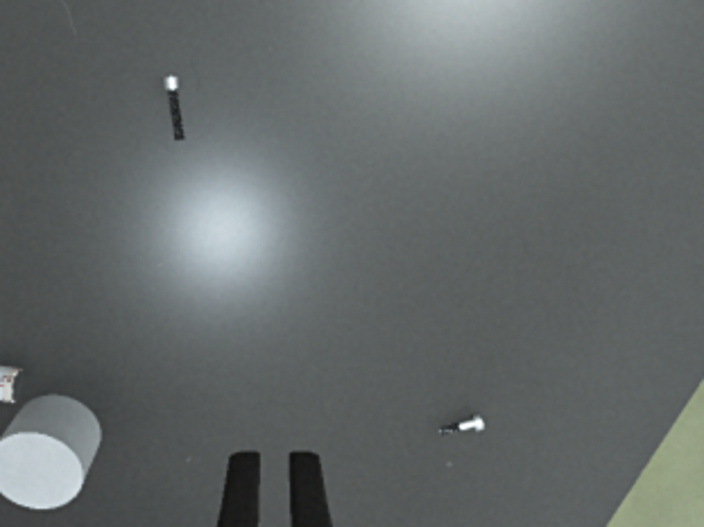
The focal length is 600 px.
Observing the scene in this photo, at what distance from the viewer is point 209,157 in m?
0.221

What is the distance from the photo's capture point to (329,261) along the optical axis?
0.240 metres

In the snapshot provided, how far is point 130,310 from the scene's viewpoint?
0.769 feet

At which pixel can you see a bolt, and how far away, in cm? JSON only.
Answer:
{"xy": [175, 109], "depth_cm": 21.0}

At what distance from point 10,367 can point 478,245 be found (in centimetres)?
19.7

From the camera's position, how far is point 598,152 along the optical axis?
0.241 metres

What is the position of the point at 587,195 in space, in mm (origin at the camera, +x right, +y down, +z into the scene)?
(88, -25, 246)

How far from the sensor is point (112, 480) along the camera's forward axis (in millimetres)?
258

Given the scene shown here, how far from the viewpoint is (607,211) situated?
24.9cm

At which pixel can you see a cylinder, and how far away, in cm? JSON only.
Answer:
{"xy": [46, 453], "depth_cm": 21.8}

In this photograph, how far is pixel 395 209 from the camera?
0.237 meters

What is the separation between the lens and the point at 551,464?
0.286 metres

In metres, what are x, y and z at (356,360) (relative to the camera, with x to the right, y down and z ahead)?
(0.001, 0.042, 0.255)
